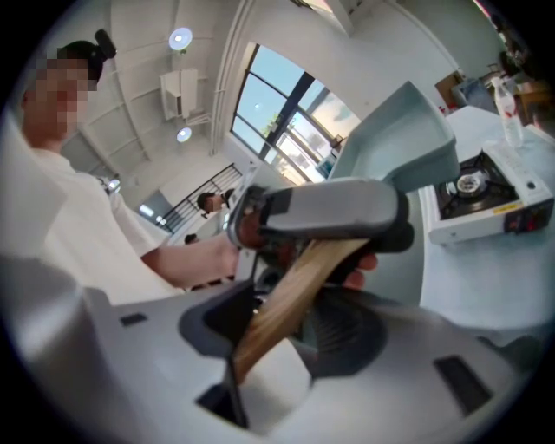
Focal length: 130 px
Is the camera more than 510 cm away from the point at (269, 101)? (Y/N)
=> N
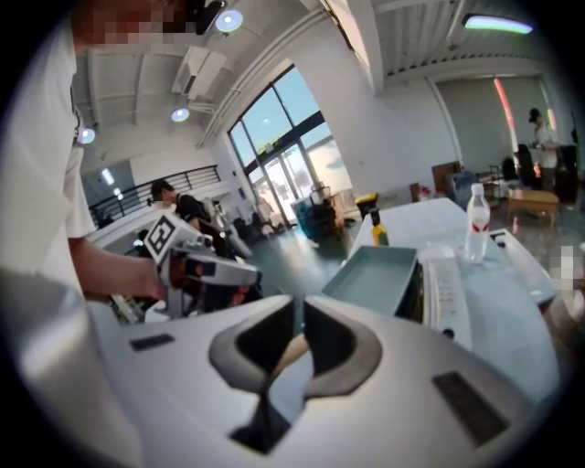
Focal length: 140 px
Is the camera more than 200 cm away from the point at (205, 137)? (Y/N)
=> Y
